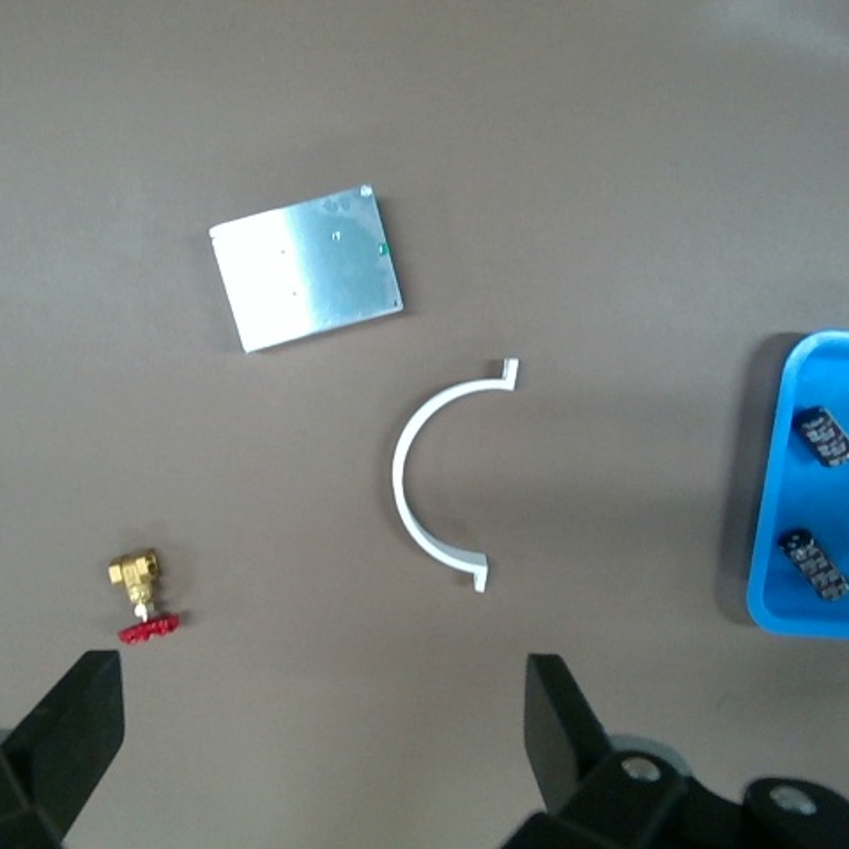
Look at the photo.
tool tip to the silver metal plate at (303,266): 41.9 cm.
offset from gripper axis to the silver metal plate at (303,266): Left by 4.0 cm and up by 15.8 cm.
